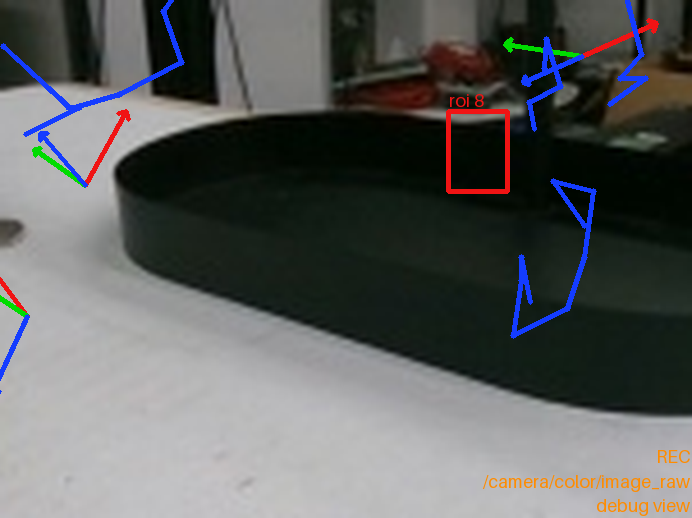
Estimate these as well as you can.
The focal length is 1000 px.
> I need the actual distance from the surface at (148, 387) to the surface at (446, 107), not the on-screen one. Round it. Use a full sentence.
A straight line from the surface at (148, 387) to the surface at (446, 107) would be 2.7 m long.
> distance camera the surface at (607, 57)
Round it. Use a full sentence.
The camera sees the surface at (607, 57) at a depth of 3.5 m.
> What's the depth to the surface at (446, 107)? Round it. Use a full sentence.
The estimated depth of the surface at (446, 107) from the camera is 3.0 m.
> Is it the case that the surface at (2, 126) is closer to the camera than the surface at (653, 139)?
Yes.
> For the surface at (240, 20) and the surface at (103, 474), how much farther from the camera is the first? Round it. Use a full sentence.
The camera's distance to the surface at (240, 20) is greater than its distance to the surface at (103, 474) by 2.2 m.
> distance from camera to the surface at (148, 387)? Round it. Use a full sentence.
In camera coordinates, the surface at (148, 387) has a depth of 0.3 m.
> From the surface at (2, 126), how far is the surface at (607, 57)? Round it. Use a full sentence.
The vector from the surface at (2, 126) to the surface at (607, 57) has a length of 3.1 m.
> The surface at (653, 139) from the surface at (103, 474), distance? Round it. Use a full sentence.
Between the surface at (653, 139) and the surface at (103, 474), the distance is 1.6 m.
